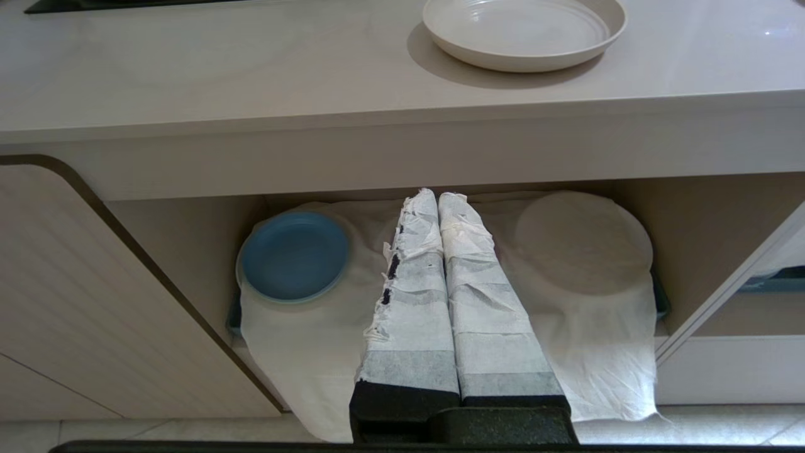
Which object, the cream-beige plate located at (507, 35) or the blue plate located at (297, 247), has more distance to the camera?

The blue plate.

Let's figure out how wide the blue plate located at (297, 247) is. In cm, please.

Around 19.6cm.

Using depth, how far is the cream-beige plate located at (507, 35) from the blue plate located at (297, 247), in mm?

Around 545mm.

